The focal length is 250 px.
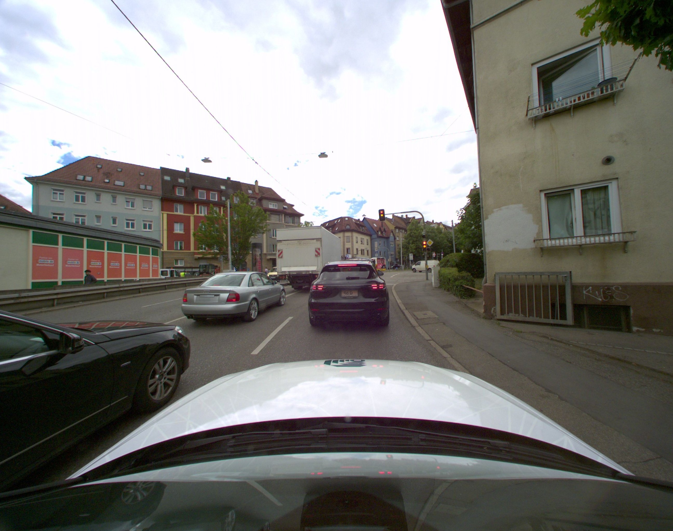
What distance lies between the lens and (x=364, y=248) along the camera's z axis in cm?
7515

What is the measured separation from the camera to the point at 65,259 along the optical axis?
12287 millimetres

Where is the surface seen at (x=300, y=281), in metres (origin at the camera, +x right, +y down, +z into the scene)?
(-2.21, 0.92, 13.51)

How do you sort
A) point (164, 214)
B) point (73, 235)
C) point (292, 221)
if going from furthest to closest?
point (292, 221) → point (164, 214) → point (73, 235)

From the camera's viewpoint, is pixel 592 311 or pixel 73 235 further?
pixel 73 235

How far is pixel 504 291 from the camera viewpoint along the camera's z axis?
5.98 metres

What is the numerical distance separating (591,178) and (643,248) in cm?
164

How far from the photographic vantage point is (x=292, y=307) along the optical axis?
8.87m

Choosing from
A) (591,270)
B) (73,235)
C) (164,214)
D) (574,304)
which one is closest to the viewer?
(591,270)

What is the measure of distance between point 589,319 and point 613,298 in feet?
2.00

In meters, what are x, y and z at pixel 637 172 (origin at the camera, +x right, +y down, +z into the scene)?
(5.79, -1.77, 4.93)

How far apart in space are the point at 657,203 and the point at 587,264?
4.90 ft

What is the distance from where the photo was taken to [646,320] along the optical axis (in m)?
4.75

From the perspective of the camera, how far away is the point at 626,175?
16.4 ft

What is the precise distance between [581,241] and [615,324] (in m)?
1.77

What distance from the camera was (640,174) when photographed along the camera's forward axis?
4.91m

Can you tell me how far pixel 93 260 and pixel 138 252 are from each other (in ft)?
10.6

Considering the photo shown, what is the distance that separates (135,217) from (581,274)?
173 feet

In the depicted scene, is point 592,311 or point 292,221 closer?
point 592,311

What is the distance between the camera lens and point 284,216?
185 ft

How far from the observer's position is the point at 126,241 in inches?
620

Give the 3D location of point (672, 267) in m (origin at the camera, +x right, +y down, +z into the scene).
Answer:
(6.12, 0.07, 4.65)

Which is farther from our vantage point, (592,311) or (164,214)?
(164,214)
